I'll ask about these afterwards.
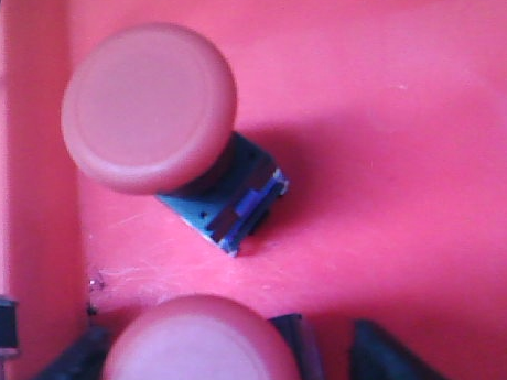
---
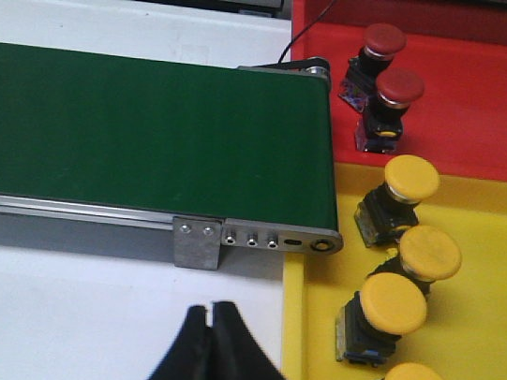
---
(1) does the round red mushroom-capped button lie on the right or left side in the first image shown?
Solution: left
